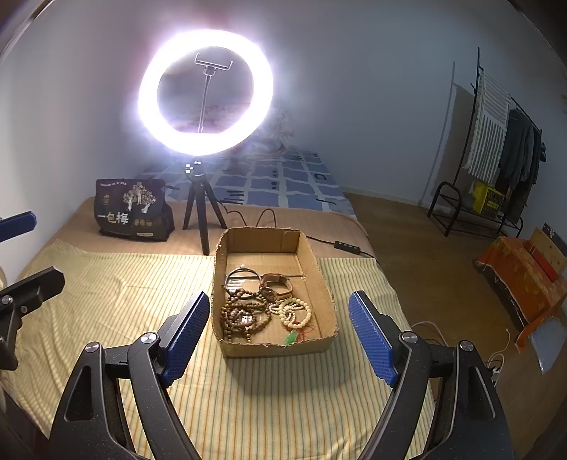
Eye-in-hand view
How far is pixel 107,249 located from pixel 234,308? Answer in centimeters.
37.6 cm
How far is pixel 304,280 located from pixel 374,123? Answer in centimeters.
159.8 cm
How far is pixel 461,199 located from pixel 429,119? Answer in centimeters.
75.4 cm
